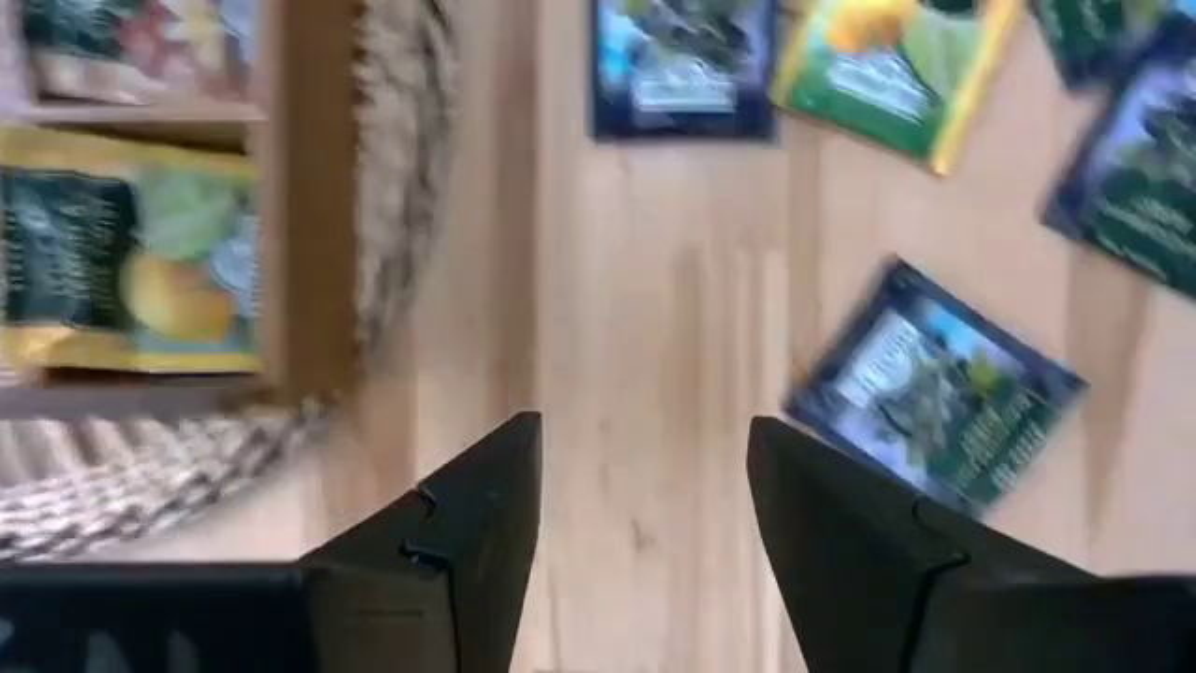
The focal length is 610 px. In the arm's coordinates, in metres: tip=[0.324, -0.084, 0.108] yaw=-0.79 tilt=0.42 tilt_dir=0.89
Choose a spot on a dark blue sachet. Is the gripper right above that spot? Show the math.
Dark blue sachet: pixel (929, 382)
Going straight down, the gripper lands at: (646, 415)
Offset right in the image ≈ 0.096 m
Offset up in the image ≈ 0.010 m
Image right, in the arm's axes = (cos(yaw), sin(yaw)) = (cos(-0.79), sin(-0.79)) = (0.704, -0.710)
Image up, in the arm's axes = (-sin(yaw), cos(yaw)) = (0.710, 0.704)
Move = offset right × image right + offset up × image up = 0.096 × (0.704, -0.710) + 0.010 × (0.710, 0.704) = (0.075, -0.061) m
Target = tip + move = (0.324, -0.084) + (0.075, -0.061) = (0.399, -0.145) m
Length of the move = √(0.075² + (-0.061)²) = 0.097 m
Lined up (within 0.02 m)? 0.097 ≥ 0.02, so no
